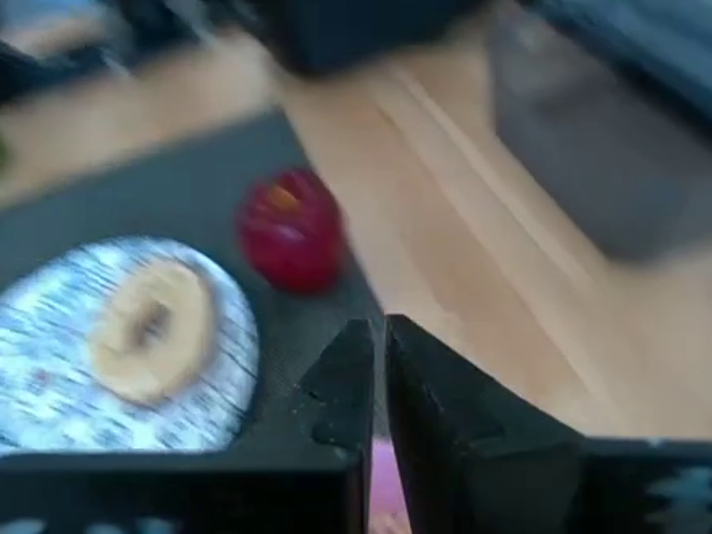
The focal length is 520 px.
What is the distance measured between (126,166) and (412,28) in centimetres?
29.7

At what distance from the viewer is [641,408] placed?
291 millimetres

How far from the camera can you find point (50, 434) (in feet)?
1.02

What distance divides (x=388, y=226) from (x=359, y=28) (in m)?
0.20

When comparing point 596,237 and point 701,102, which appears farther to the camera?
point 701,102

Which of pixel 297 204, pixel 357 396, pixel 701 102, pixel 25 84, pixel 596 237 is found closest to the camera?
pixel 357 396

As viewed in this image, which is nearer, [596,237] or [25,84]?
[596,237]

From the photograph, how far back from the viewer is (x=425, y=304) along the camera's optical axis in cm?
34.6

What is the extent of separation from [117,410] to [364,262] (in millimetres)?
188

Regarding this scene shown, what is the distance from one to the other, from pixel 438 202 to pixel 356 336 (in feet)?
1.03

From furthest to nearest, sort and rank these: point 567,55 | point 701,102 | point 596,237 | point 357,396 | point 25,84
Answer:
point 25,84 > point 567,55 > point 701,102 > point 596,237 > point 357,396

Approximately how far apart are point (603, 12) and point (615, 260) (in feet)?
0.70

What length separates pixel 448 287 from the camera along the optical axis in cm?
35.1

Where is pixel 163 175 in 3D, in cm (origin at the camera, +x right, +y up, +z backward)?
(-17.2, 8.2, -45.4)

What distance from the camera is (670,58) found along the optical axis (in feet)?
1.34

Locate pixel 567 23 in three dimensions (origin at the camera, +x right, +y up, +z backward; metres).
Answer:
(0.172, 0.199, -0.435)

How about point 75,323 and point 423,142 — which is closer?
point 75,323

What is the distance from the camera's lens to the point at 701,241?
34.6 centimetres

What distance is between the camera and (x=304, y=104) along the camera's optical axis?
1.611 feet

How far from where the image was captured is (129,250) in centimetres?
38.3

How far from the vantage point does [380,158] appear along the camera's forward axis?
1.426ft

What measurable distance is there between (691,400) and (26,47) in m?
0.75

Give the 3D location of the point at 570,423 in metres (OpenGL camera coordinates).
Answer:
(0.115, -0.084, -0.290)
